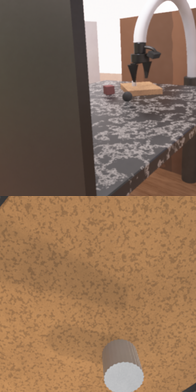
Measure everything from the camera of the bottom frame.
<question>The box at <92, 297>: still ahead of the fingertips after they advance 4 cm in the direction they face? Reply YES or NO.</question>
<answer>NO</answer>
